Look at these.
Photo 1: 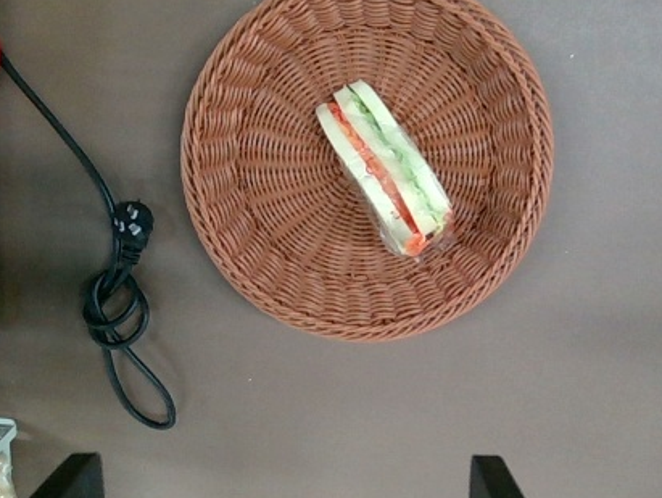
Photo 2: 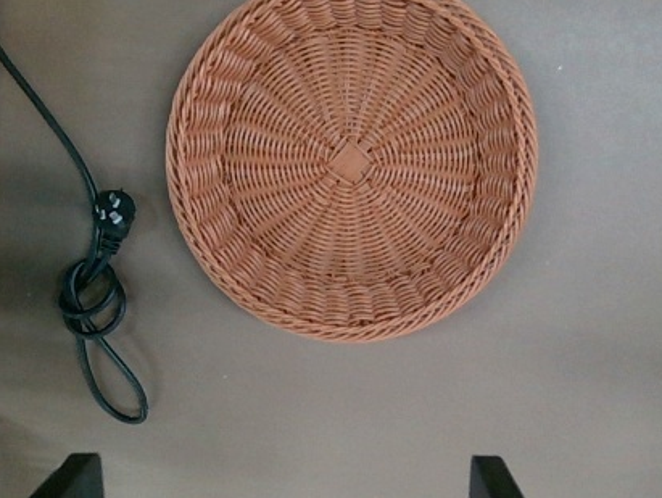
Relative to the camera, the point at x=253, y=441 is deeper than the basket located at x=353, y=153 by 3.3 inches.
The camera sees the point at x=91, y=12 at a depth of 20.7 inches.
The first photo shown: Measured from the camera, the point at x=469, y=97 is 20.3 inches away.
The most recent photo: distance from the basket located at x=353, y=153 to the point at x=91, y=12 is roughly 9.8 inches
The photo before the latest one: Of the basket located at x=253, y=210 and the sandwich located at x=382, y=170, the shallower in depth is the sandwich.
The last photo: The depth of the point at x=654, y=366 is 22.9 inches.
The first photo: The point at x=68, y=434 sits 24.7 inches from the camera.
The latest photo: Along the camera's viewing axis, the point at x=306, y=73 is 20.4 inches out.
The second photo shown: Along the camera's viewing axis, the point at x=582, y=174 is 21.4 inches out.
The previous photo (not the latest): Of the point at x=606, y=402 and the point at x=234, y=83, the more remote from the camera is the point at x=606, y=402.
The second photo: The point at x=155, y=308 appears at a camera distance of 23.0 inches.
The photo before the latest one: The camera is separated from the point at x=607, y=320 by 22.7 inches.
